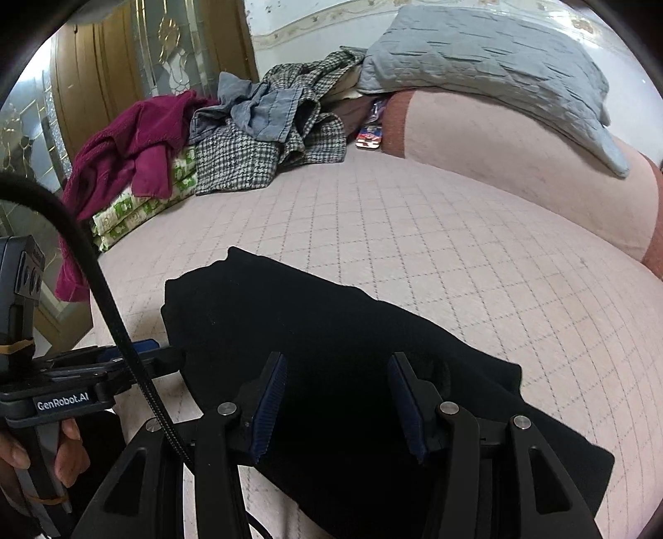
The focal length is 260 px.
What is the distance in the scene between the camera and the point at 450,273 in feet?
0.778

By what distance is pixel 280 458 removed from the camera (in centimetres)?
12.0

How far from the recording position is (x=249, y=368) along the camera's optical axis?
0.154 m

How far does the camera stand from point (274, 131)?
42.3 cm

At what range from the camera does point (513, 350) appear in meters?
0.168

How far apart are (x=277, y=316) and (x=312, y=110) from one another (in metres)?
0.500

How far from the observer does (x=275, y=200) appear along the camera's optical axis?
39.4cm

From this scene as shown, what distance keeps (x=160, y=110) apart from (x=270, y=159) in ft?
1.014

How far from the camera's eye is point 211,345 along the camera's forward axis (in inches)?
6.55

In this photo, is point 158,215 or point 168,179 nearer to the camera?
point 168,179

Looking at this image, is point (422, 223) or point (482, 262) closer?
point (482, 262)

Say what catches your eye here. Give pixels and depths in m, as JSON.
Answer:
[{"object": "bolster", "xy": [517, 166], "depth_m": 0.352}]

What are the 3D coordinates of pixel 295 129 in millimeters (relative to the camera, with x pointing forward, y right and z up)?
(450, -80, 342)

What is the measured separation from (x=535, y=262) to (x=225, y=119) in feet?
2.128

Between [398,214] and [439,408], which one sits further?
[398,214]

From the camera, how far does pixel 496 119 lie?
0.339 m

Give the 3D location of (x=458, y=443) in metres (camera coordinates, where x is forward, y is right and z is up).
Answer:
(0.056, 0.035, -0.042)

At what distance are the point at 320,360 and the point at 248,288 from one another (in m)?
0.094
